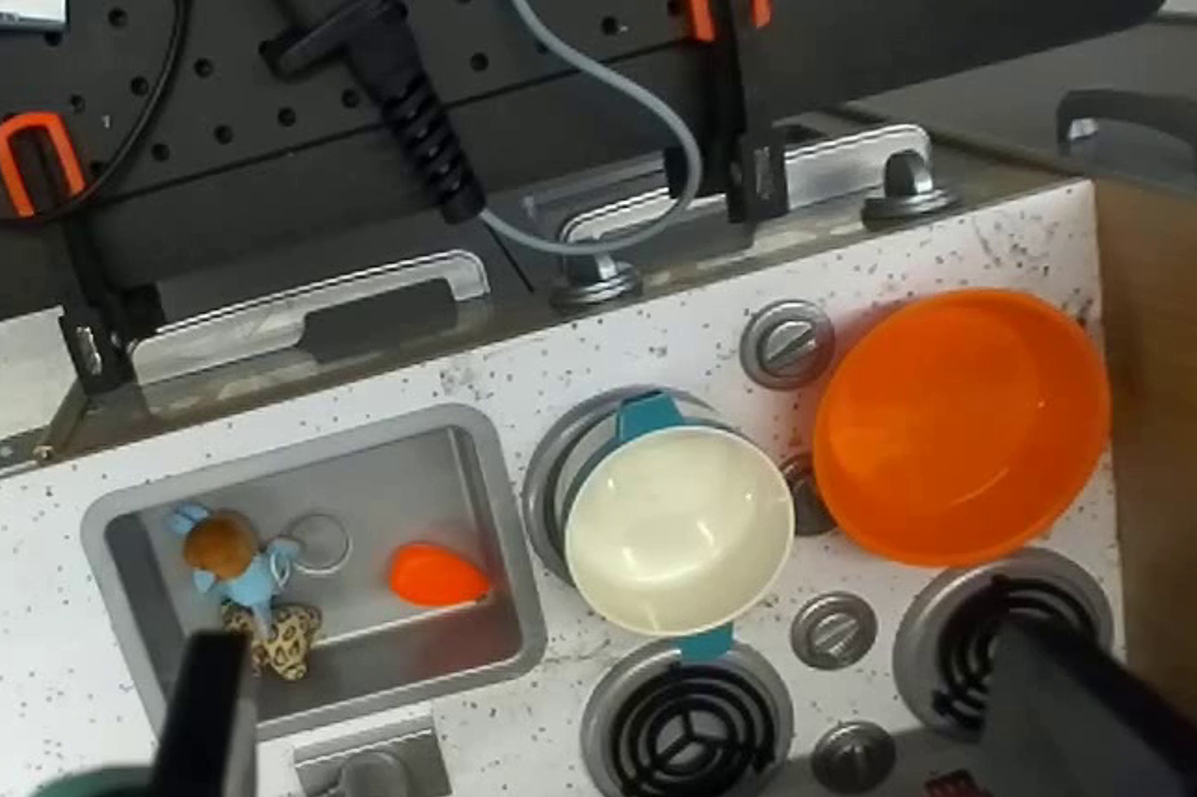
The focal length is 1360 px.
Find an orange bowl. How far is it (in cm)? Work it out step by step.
Pixel: (965, 407)
Edge pixels: (815, 428), (1108, 428)
Size in the image = 1108 - 815 = 293 px
Real size ≈ 15.8 cm
Depth = focal length * real size / size in the image = 1360 * 15.8 / 293 = 73.3 cm
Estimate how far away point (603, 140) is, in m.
0.535
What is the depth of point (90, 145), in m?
0.539
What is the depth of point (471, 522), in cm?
87.8
